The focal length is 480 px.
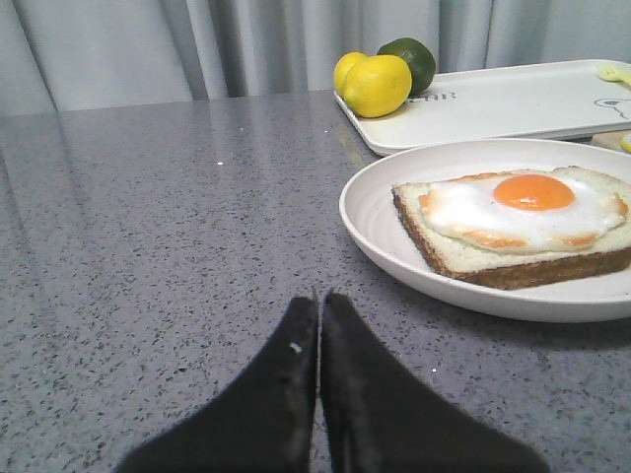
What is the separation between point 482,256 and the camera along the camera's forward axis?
239 mm

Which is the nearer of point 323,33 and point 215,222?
point 215,222

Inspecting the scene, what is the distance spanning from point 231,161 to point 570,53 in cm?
55.5

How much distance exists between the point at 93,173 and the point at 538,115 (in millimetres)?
448

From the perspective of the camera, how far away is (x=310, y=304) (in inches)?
4.49

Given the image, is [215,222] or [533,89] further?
[533,89]

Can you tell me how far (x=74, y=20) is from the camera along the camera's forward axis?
2.041 ft

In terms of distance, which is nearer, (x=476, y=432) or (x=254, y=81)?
(x=476, y=432)

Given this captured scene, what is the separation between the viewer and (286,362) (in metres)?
0.086

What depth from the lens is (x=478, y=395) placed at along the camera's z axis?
0.185 meters

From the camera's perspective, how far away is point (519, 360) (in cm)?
19.9

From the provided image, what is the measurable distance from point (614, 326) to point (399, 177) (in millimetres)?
167

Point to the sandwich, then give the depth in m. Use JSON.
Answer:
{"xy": [513, 227], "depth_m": 0.248}

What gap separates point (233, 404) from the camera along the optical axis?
0.072 meters

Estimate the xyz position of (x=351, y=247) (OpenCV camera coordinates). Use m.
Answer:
(0.021, 0.020, 0.290)

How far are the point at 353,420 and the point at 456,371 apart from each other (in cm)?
13.8

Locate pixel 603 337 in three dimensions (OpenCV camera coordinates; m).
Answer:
(0.122, 0.052, 0.207)

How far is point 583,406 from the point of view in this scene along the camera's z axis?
17.7cm

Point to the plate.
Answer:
[394,247]
